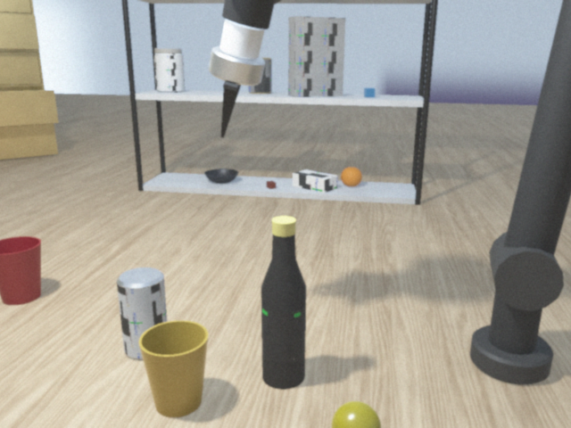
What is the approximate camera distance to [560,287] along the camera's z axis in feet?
2.099

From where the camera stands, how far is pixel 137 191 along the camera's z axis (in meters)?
1.652

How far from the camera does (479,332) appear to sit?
75.5 cm

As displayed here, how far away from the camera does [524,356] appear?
69.4 centimetres

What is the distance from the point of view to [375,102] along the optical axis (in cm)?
145.2

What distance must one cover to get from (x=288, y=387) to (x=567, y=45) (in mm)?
548

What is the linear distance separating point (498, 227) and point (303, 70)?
0.704 m

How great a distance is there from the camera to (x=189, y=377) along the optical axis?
61.4 cm

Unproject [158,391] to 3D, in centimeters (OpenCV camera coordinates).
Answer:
(-15.4, 21.6, 61.9)

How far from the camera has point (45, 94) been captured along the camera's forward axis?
6.630ft

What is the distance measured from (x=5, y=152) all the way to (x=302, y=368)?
6.066 feet

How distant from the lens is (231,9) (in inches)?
26.07

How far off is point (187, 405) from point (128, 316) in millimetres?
169

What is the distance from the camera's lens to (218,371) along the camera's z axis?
28.48 inches

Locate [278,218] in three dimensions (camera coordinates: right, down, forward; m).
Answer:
(-0.008, 0.006, 0.646)

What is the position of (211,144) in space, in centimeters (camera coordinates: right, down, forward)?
(-36.5, -34.4, 250.2)

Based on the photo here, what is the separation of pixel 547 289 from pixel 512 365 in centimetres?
11.7

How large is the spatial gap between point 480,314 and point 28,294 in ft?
2.622
